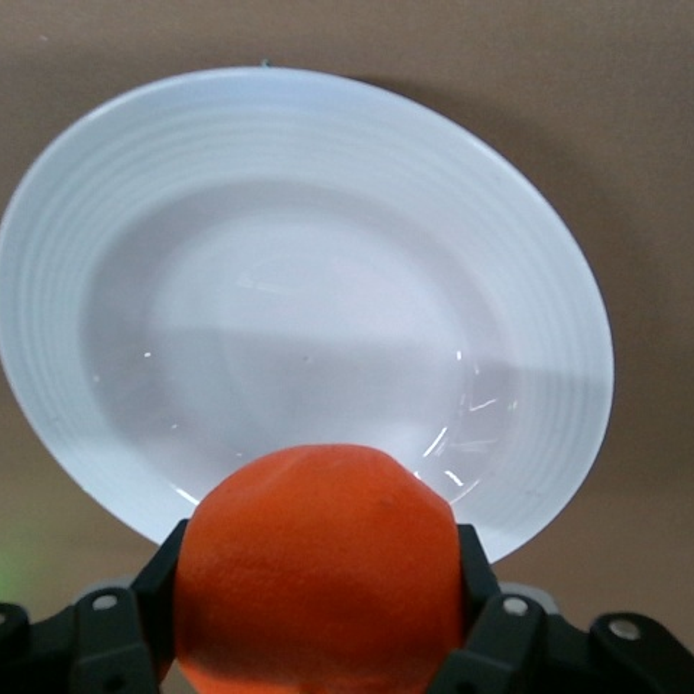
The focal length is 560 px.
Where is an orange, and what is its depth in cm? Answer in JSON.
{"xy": [317, 584], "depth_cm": 11.4}
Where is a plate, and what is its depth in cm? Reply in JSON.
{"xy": [252, 260], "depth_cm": 19.5}
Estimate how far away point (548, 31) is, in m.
0.156
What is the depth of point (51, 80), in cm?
18.5
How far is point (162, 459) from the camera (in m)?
0.240
